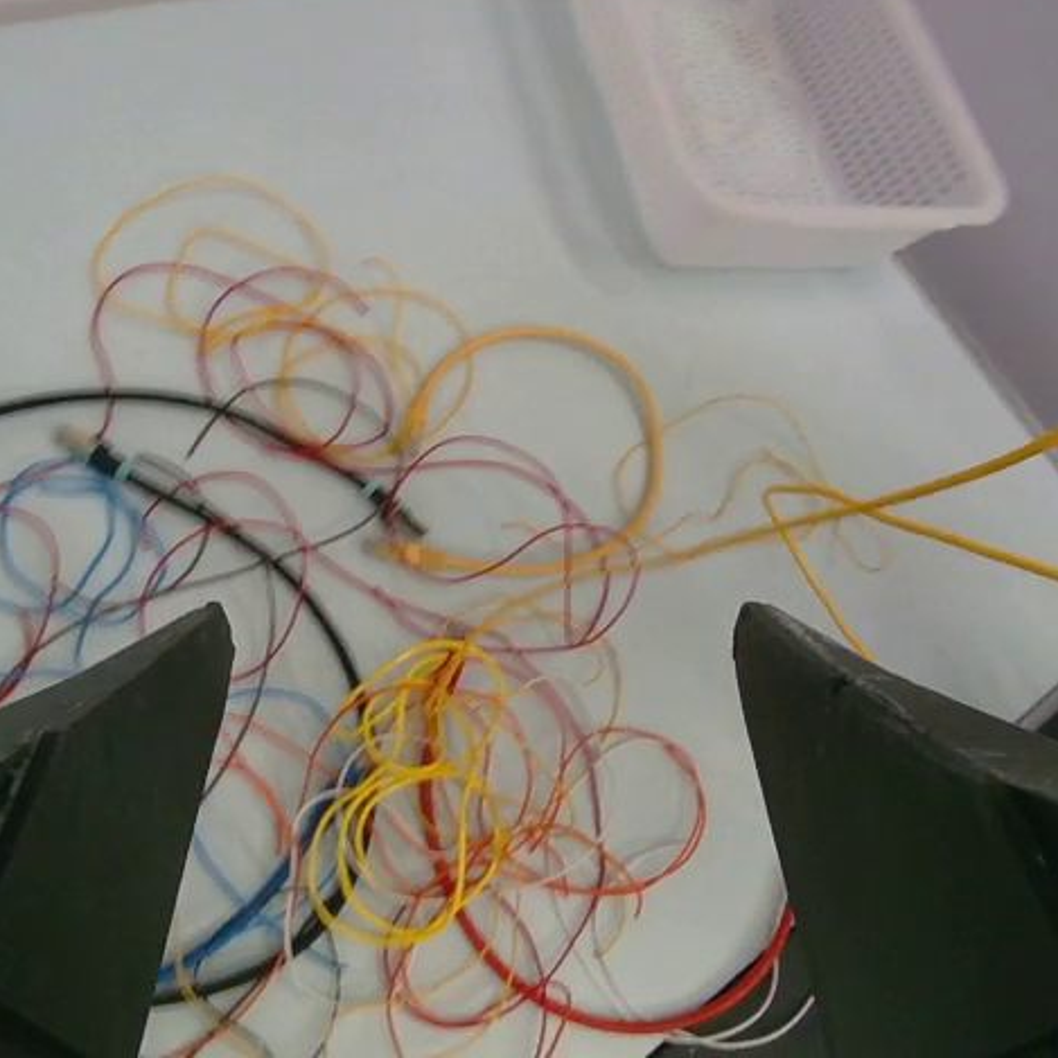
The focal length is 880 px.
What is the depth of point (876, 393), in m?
0.645
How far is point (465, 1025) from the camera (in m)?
0.403
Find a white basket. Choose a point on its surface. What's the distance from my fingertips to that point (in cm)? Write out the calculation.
Where the fingertips would meet: pixel (479, 628), depth ≈ 14.9 cm
White basket: pixel (795, 131), depth ≈ 72.7 cm
Ahead = object depth - fingertip depth = 72.7 - 14.9 = 57.8 cm
Right of the fingertips ≈ 25.5 cm
Down from the fingertips ≈ -34.3 cm
Distance = √(ahead² + right² + down²) = √(57.8² + 25.5² + (-34.3)²) = 71.9 cm
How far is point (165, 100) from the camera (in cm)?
55.8
